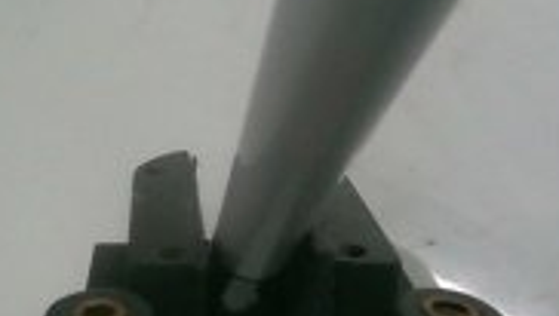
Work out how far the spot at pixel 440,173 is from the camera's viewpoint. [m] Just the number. 0.123
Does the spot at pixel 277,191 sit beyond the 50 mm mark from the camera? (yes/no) yes
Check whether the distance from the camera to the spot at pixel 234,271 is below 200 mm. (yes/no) yes
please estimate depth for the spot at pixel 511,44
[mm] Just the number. 127
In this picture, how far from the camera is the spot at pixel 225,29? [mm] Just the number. 154
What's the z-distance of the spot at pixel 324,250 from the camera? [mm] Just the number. 79
